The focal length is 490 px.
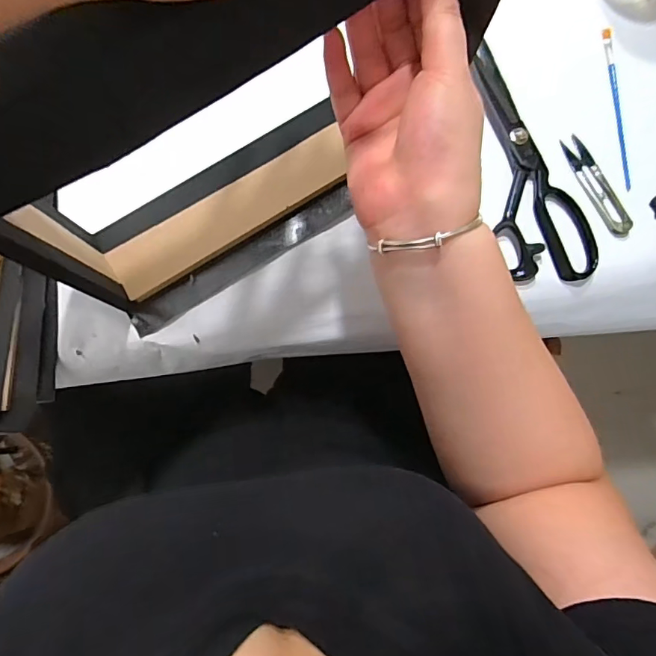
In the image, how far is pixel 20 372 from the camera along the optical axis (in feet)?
1.399

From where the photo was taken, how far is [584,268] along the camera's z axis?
0.433m

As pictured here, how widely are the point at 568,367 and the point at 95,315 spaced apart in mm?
1042

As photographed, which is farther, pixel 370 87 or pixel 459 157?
pixel 370 87

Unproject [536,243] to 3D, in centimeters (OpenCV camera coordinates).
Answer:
(18.5, -7.4, 43.5)

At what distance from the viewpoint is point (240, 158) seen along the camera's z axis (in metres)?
0.450

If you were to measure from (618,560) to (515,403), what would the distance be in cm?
9.8

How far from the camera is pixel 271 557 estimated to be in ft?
0.807

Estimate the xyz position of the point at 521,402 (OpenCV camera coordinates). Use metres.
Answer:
(0.122, 0.047, 0.309)

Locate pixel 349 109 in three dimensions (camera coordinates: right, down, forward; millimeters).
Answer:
(13, -133, 299)

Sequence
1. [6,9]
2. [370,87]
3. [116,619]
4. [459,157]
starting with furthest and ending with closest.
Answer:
[370,87] > [459,157] > [116,619] > [6,9]

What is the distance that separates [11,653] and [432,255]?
0.259m

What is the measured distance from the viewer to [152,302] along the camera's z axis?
437 mm

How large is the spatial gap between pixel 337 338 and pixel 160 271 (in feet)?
0.551

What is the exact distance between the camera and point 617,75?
46.9 cm

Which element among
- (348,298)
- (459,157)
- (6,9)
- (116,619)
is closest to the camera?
(6,9)

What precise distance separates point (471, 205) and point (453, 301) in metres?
0.054

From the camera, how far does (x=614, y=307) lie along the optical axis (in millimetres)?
453

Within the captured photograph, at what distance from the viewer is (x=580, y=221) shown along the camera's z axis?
17.27 inches

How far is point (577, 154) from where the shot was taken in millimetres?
454

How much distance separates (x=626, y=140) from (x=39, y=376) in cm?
57.7

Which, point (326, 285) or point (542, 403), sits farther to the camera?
point (326, 285)
